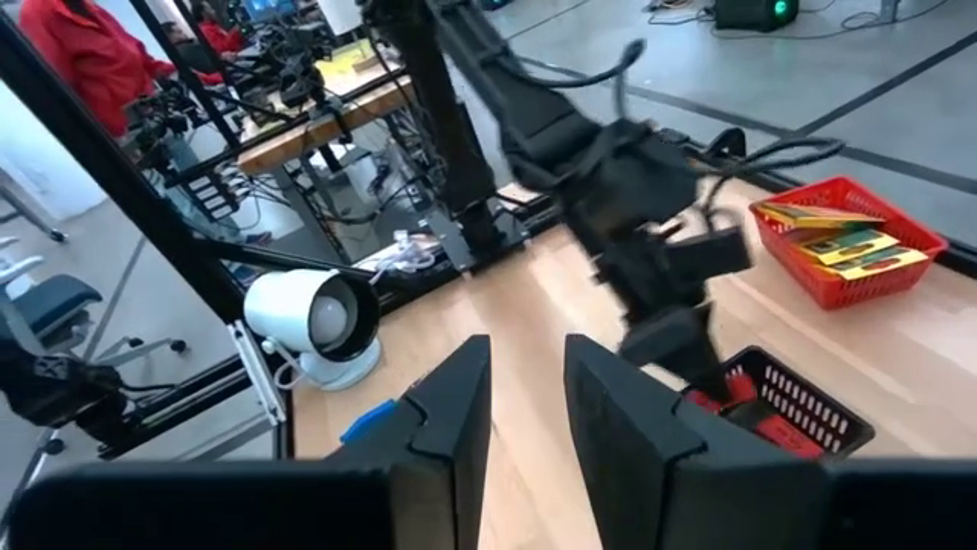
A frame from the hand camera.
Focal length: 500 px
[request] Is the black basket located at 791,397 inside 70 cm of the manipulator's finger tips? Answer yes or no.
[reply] Yes.
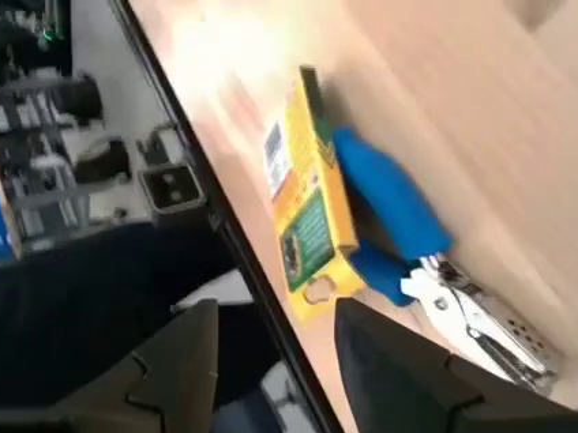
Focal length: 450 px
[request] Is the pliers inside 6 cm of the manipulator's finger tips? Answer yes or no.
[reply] No.
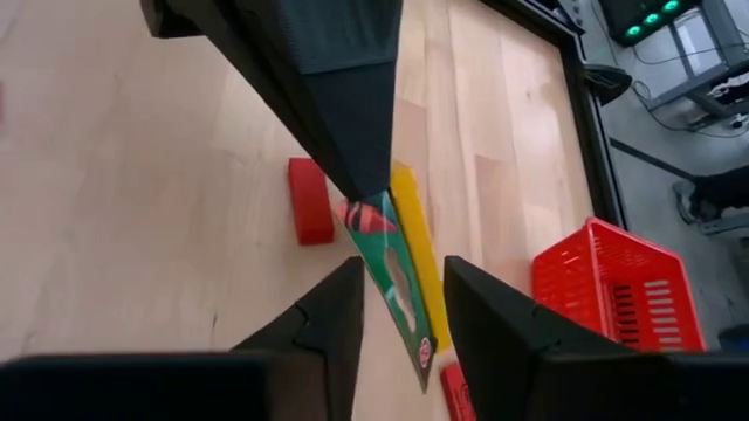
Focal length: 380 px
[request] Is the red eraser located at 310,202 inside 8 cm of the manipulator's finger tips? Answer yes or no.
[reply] No.
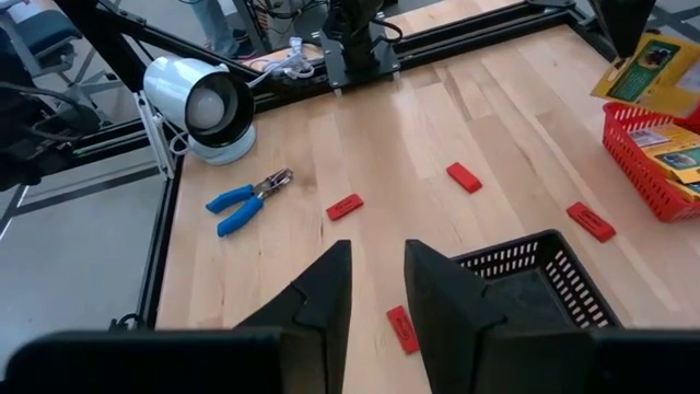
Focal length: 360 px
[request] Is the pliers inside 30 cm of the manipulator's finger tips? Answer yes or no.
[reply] No.
